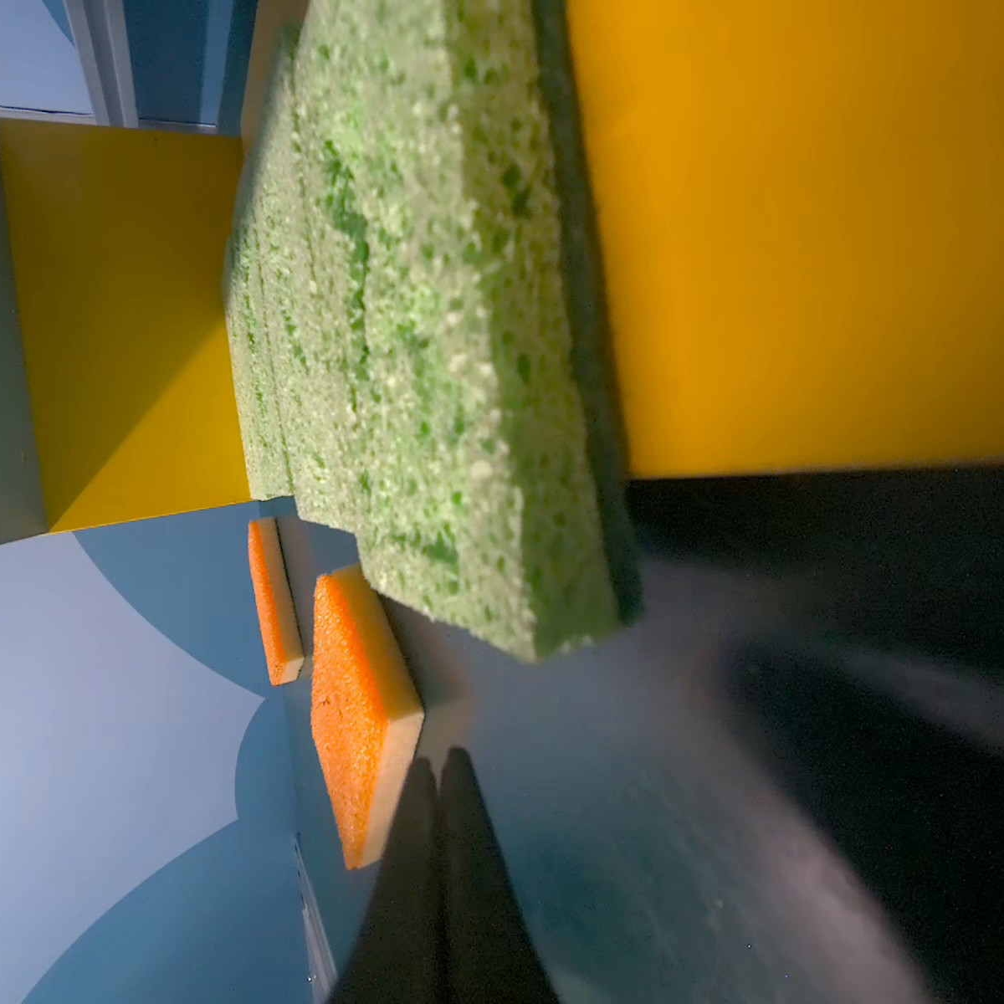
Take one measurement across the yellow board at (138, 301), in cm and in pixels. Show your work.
Physical size ≈ 20.0 cm
Edge pixels: (117, 129), (164, 515)
Apparent size = √((164 − 117)² + (515 − 129)²) = 389 px
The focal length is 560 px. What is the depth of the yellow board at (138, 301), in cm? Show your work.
Depth = focal length × physical size / apparent size = 560 × 20.0 / 389 = 28.8 cm
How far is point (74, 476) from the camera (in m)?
0.291
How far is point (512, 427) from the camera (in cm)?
6.9
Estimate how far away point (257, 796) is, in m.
0.651
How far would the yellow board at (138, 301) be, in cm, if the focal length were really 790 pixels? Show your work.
Depth = focal length × physical size / apparent size = 790 × 20.0 / 389 = 40.6 cm
